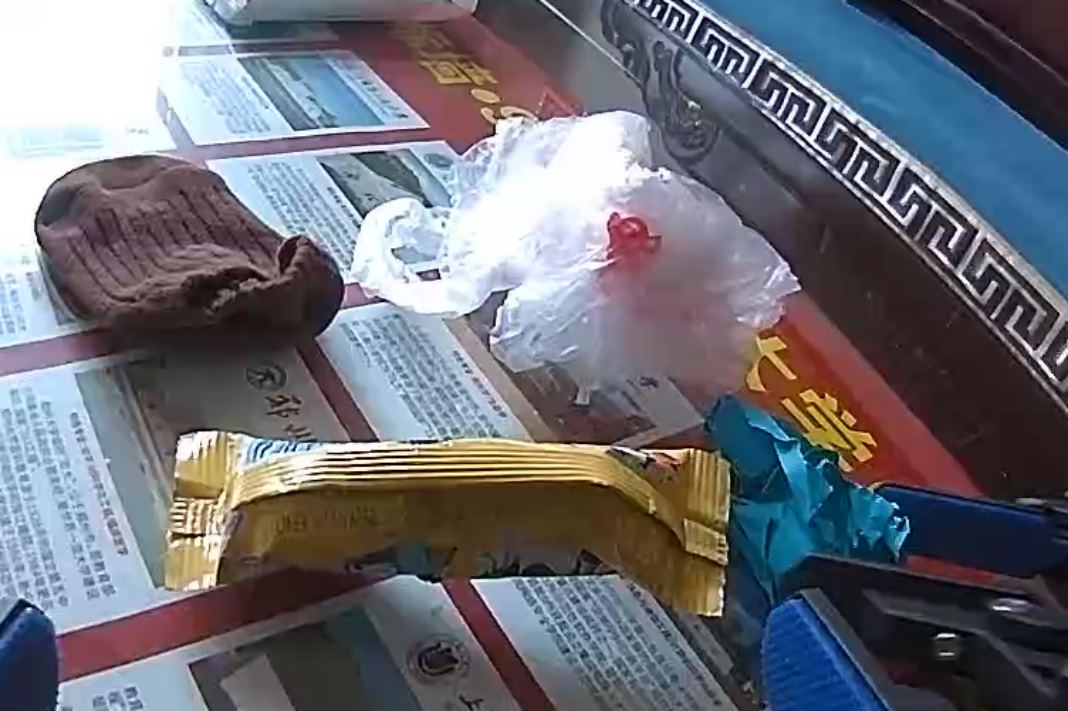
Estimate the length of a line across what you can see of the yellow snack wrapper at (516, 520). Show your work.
True span ≈ 11.4 cm
Endpoints: (180, 498), (726, 534)
Span in the image = √((726 - 180)² + (534 - 498)²) = 547 px
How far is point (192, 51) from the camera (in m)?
0.348
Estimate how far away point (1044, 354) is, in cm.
63.4
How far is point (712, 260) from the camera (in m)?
0.219
